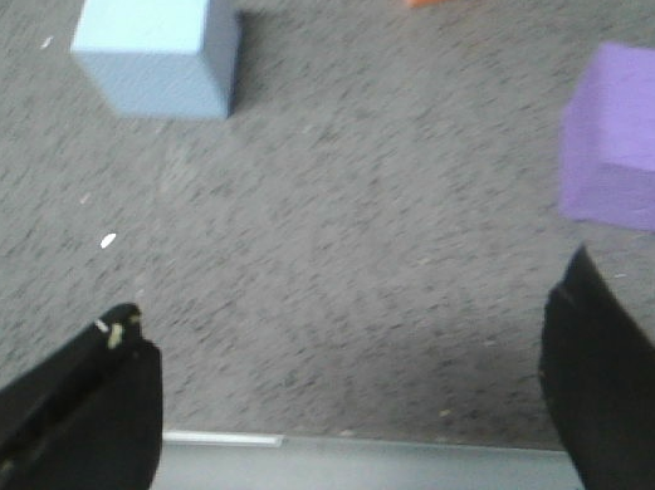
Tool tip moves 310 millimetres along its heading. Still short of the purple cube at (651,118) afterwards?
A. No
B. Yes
A. No

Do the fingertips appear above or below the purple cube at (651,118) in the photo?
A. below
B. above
A. below

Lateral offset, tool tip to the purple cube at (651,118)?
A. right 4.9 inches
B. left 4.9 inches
A. right 4.9 inches

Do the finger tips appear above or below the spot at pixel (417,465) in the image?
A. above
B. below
A. above

